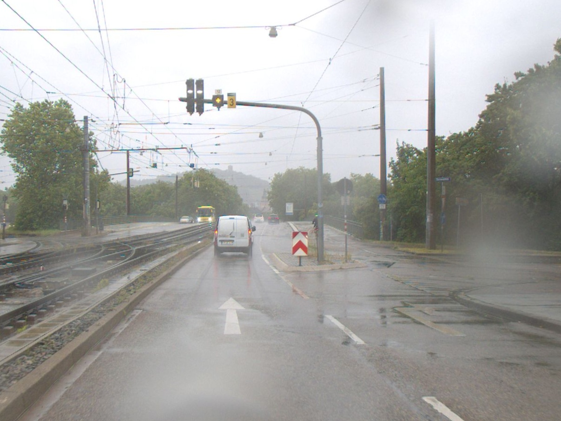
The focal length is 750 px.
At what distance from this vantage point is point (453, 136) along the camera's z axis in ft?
175

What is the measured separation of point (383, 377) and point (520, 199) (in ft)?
125

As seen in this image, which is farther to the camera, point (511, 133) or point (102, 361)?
point (511, 133)

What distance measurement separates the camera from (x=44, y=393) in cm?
644

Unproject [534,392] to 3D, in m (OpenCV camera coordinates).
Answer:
(2.32, 1.59, 7.00)

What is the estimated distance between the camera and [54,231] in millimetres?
78661

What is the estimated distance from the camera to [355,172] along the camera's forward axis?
976 inches

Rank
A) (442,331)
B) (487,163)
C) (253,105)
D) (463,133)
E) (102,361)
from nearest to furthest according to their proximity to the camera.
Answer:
(102,361), (442,331), (253,105), (487,163), (463,133)

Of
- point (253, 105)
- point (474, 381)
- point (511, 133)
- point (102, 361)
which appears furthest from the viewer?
point (511, 133)

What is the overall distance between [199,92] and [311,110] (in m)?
4.25

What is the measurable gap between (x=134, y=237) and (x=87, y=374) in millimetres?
53906

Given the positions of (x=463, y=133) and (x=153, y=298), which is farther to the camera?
(x=463, y=133)

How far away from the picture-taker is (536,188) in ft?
143

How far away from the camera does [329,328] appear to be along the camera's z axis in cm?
2458

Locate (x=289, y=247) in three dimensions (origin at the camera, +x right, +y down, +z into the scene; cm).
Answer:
(30, 117, 2480)

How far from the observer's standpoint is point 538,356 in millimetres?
8882

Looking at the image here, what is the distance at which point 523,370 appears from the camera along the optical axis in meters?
8.12

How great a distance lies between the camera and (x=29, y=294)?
15.8m

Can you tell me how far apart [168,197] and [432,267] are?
9754 millimetres

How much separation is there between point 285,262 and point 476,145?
2748 cm

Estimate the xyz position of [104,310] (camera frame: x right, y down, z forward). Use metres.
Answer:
(-2.73, 1.47, 11.51)

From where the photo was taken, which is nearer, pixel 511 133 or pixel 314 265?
pixel 314 265

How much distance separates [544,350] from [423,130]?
31734 mm
